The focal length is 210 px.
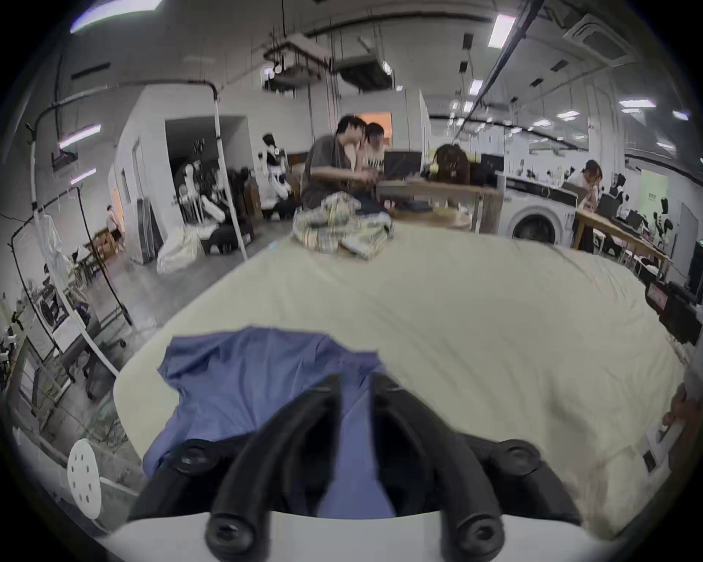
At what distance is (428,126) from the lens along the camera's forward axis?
522.8 cm

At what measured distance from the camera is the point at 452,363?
0.939 ft

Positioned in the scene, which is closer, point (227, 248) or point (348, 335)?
point (348, 335)

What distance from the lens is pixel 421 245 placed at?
2.237 feet

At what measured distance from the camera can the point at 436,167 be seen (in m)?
1.05

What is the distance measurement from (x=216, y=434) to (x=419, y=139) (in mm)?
6317

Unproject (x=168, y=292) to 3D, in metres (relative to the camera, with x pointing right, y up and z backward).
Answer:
(-1.959, -0.111, -1.663)

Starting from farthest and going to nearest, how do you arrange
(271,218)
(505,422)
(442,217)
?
(271,218) > (442,217) > (505,422)

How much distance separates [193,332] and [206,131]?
522.2 centimetres

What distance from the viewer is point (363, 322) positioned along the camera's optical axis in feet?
1.24

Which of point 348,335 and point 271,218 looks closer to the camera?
point 348,335

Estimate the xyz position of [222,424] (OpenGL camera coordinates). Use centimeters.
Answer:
(-17.4, -19.2, -20.2)

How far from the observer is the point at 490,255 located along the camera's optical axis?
1.966 ft

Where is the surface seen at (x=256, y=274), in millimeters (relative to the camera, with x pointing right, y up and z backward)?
(-271, 22, -558)

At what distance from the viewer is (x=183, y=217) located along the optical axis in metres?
2.57

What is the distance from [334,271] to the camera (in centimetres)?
54.2

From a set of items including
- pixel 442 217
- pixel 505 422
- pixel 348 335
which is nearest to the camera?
pixel 505 422

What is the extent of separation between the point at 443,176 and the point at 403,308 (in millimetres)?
1047

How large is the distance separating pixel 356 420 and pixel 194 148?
9.785ft

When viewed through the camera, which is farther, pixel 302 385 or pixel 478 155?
pixel 478 155

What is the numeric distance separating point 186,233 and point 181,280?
37.11 inches

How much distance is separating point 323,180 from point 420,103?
5.30 metres

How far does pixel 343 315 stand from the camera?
1.304ft
